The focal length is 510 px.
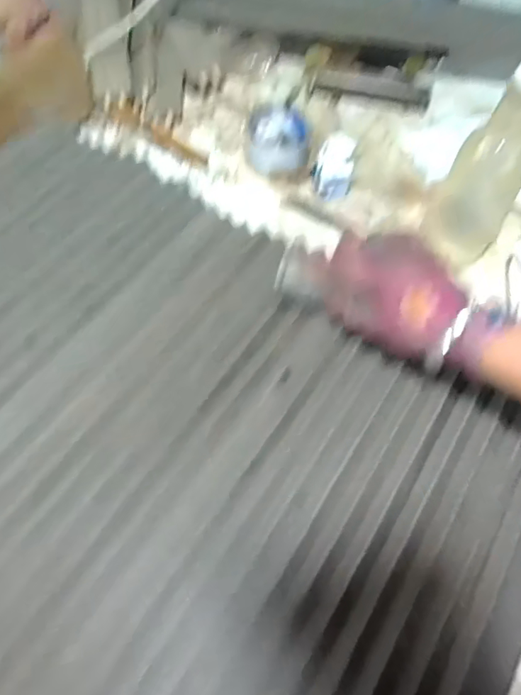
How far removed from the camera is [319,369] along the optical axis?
0.458 metres

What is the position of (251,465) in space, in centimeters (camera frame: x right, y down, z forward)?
(-0.7, 9.4, 41.8)

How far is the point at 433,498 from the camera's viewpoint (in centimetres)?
41.2

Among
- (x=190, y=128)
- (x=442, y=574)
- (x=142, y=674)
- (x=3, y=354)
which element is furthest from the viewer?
(x=190, y=128)

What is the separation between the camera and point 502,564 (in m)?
0.402

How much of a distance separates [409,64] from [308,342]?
56.5 cm

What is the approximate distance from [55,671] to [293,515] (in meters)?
0.191

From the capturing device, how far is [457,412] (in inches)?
17.62

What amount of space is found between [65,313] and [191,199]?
0.616 feet

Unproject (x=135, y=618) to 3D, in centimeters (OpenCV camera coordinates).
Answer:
(-8.8, 18.8, 36.6)

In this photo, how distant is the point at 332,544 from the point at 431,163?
53.9 cm

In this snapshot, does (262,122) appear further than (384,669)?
Yes

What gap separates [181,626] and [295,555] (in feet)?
0.305

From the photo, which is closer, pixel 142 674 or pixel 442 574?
pixel 142 674

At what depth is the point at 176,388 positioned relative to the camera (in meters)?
0.443

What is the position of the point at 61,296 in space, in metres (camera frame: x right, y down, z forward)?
(-0.188, -0.048, 0.474)

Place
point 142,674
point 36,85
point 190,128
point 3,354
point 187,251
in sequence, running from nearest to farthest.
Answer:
point 142,674
point 3,354
point 187,251
point 36,85
point 190,128

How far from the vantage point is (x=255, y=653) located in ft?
1.169

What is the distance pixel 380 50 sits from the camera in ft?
2.538

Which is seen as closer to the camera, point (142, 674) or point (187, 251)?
point (142, 674)

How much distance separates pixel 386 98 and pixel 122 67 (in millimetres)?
390

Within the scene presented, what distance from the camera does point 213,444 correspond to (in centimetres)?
42.5

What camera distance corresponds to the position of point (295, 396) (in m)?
0.448
